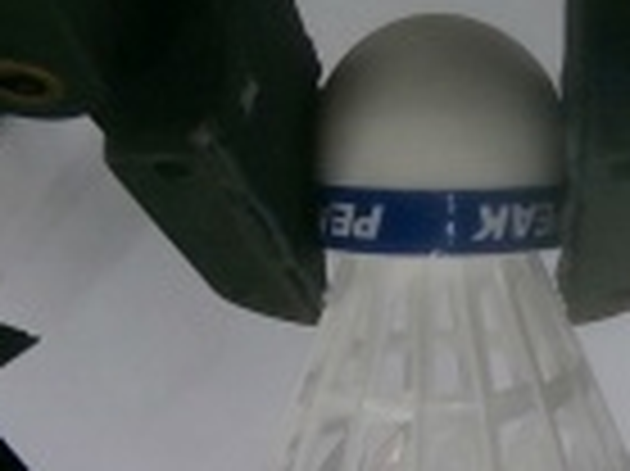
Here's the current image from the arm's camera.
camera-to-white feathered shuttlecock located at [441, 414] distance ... 9 centimeters
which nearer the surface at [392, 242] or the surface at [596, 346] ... the surface at [392, 242]
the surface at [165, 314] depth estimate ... 49 centimeters
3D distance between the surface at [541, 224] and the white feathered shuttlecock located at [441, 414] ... 2 centimeters
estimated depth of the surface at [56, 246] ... 51 centimeters
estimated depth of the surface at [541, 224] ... 9 centimeters
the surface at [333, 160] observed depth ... 9 centimeters
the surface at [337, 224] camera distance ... 9 centimeters
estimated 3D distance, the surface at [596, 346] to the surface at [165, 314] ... 21 centimeters
